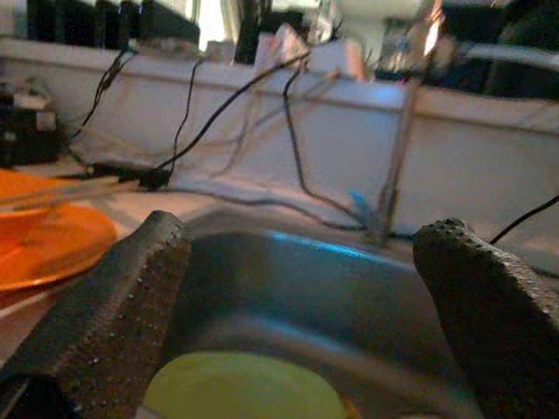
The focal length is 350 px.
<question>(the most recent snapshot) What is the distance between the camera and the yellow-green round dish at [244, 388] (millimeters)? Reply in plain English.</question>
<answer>Close to 438 mm.</answer>
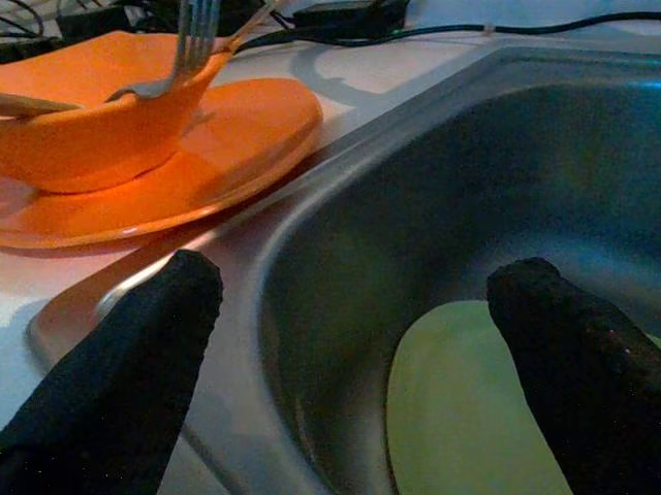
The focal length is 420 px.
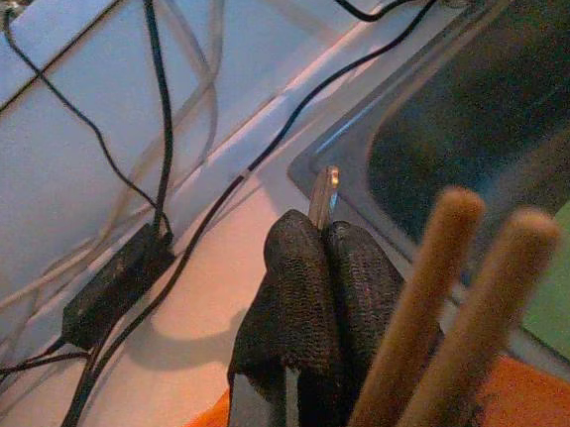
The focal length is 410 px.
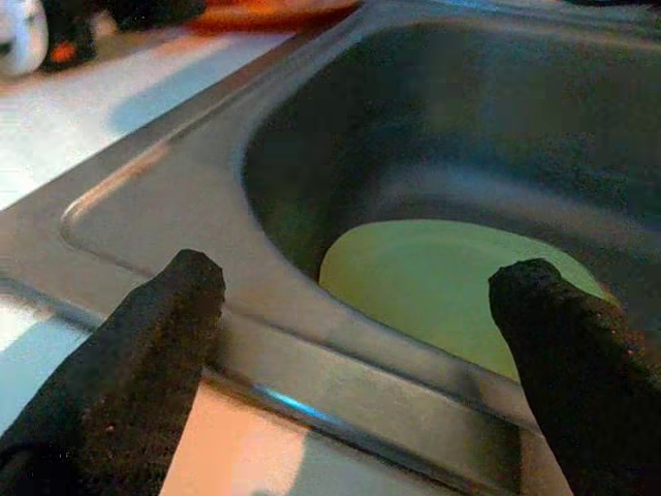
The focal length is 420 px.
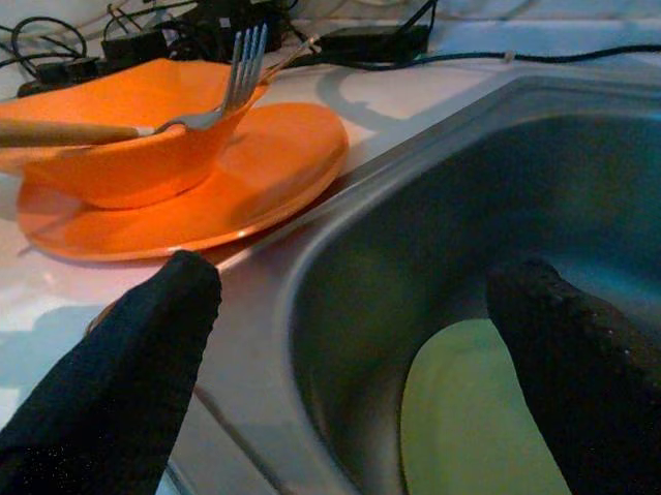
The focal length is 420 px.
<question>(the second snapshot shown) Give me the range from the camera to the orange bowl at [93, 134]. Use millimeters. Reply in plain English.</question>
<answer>About 194 mm.</answer>
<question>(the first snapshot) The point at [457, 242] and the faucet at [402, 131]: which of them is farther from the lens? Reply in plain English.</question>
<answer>The faucet at [402, 131].</answer>
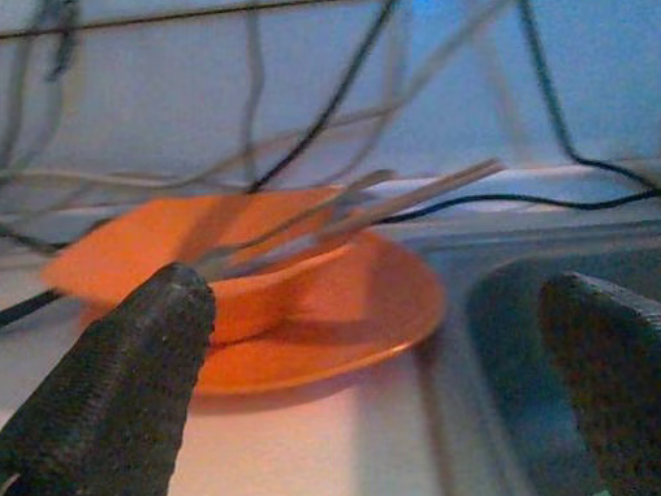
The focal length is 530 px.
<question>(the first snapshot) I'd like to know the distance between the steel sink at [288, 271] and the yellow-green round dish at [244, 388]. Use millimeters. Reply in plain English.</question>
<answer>Roughly 177 mm in a straight line.</answer>
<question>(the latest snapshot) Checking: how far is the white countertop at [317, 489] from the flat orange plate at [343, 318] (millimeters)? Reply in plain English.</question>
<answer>Roughly 139 mm in a straight line.</answer>
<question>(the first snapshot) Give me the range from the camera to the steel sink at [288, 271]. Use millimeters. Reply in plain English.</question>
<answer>The steel sink at [288, 271] sits about 548 mm away.</answer>
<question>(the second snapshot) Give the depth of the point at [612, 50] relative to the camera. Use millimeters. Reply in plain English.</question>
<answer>The depth is 354 mm.</answer>
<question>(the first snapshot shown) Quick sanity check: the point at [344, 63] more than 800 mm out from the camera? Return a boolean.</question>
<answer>false</answer>
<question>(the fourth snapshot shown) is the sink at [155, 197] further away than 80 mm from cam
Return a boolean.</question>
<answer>true</answer>
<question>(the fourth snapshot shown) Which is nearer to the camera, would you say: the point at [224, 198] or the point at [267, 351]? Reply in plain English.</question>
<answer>Going with the point at [267, 351].</answer>
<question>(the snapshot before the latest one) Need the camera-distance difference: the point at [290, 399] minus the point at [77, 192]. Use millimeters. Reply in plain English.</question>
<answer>My estimate is -86 mm.</answer>
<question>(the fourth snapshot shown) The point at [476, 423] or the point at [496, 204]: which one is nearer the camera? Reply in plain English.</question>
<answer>The closer one is the point at [476, 423].</answer>
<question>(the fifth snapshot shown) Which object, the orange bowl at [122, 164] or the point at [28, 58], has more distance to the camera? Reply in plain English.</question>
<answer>The farther one is the point at [28, 58].</answer>
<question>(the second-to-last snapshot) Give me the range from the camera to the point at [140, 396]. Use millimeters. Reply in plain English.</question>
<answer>66 mm.</answer>
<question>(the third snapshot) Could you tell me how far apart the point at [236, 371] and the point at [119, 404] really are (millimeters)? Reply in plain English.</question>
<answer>Around 323 mm.</answer>
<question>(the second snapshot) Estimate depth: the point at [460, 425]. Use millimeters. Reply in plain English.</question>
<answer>I'd say 272 mm.</answer>
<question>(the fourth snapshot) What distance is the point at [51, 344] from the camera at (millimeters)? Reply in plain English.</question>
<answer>Roughly 103 mm from the viewpoint.</answer>
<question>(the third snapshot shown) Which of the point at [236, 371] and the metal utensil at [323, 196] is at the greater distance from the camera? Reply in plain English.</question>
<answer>The metal utensil at [323, 196] is more distant.</answer>
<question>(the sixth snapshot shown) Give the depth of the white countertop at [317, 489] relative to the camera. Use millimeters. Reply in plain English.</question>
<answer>Maybe 217 mm.</answer>
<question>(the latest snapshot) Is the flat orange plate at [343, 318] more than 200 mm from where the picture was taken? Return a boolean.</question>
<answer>true</answer>
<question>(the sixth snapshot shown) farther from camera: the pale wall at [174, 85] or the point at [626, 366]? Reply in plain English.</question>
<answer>The pale wall at [174, 85], it's more distant.</answer>
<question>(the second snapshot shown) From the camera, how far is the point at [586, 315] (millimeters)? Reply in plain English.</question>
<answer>72 mm, roughly.</answer>
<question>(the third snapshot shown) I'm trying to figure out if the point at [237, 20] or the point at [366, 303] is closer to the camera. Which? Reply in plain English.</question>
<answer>Going with the point at [366, 303].</answer>
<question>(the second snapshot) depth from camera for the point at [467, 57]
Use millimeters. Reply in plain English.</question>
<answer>The point at [467, 57] sits about 396 mm away.</answer>
